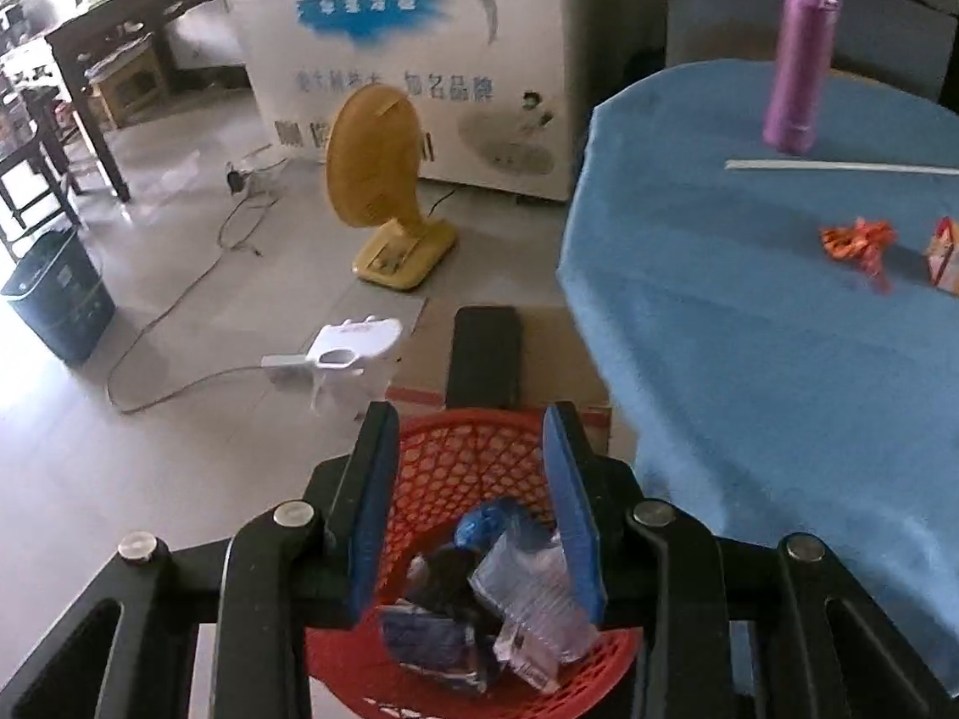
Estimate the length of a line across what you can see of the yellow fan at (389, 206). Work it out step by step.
Real size: about 46.6 cm
Edge pixels: (351, 95), (417, 286)
Size in pixels = sqrt((417 - 351)^2 + (286 - 95)^2) = 202 px
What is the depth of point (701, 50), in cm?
84.7
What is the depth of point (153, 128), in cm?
232.2
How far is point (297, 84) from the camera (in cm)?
142.8
